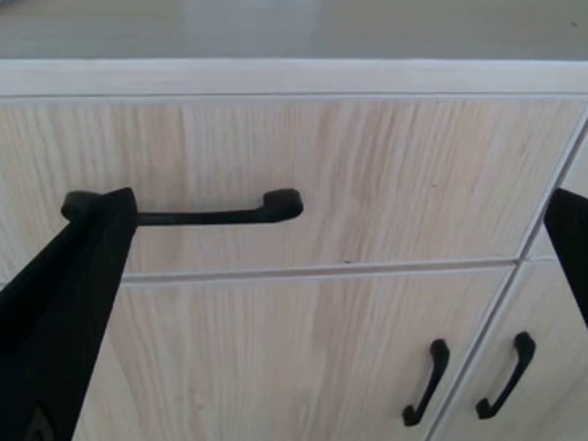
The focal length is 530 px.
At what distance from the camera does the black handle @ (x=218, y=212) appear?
0.266 m
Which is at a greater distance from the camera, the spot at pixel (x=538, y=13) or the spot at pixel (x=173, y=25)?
the spot at pixel (x=538, y=13)
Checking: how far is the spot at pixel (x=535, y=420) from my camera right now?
0.542 m
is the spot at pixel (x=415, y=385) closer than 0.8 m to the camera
yep
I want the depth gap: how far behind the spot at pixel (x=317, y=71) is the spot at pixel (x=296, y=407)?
0.210 m
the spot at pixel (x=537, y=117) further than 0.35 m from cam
nope
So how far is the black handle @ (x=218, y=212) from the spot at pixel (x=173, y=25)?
0.092 m
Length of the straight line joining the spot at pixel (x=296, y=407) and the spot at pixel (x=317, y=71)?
0.309 m
